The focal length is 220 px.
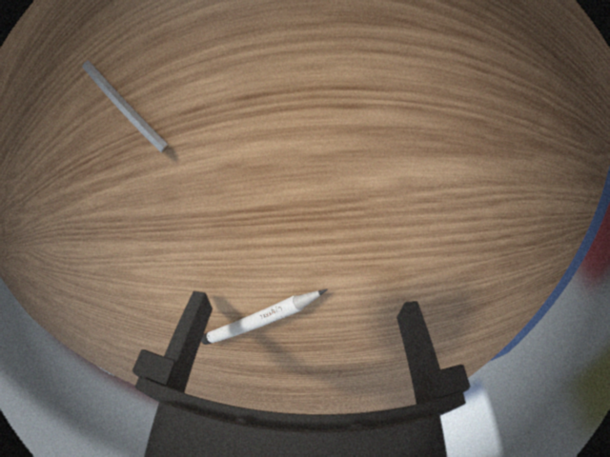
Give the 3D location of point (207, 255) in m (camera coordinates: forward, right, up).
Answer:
(0.092, -0.044, -0.012)

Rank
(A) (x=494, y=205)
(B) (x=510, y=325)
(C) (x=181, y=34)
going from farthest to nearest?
(B) (x=510, y=325)
(A) (x=494, y=205)
(C) (x=181, y=34)

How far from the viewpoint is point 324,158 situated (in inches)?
2.70

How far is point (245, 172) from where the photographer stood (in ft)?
0.234

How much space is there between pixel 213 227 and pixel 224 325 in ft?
0.248

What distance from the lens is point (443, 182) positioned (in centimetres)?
7.1

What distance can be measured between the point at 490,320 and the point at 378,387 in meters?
0.149

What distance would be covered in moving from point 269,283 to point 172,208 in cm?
5.5

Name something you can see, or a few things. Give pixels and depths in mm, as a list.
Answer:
- pen [262,317]: 106 mm

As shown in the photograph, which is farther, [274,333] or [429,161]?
[274,333]

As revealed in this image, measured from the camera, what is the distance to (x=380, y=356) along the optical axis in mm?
149

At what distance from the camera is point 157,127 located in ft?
0.200

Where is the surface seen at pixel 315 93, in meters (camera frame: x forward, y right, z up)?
(0.057, 0.003, 0.040)

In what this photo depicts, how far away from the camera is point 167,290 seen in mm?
109

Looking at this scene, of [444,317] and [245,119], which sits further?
[444,317]

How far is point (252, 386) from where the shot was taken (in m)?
0.202

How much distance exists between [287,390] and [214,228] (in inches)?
8.81

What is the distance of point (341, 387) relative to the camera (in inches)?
7.78
